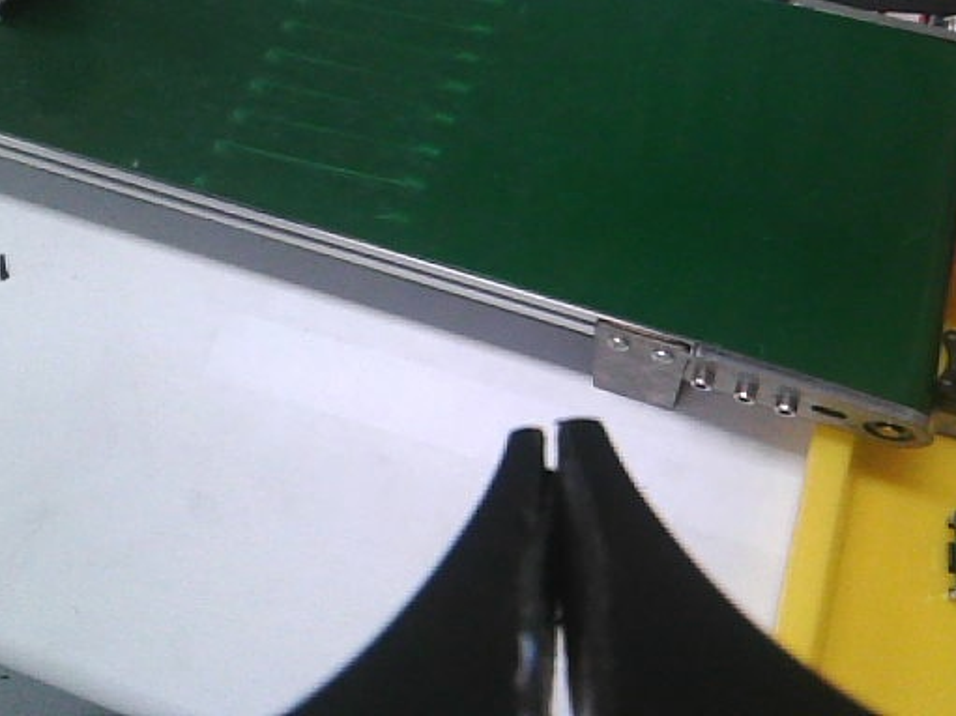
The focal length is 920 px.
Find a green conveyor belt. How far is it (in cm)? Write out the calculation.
Position in the image: (717, 165)
Edges: (22, 9), (954, 229)
Apparent span = √((954 - 22)² + (229 - 9)²) = 958 px
Real span ≈ 36.6 cm
Depth = focal length × real span / apparent span = 920 × 36.6 / 958 = 35.1 cm
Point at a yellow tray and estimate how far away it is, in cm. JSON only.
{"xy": [867, 614], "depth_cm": 33.3}
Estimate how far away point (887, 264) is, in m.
0.318
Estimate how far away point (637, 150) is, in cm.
33.9
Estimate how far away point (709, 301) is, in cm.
31.2
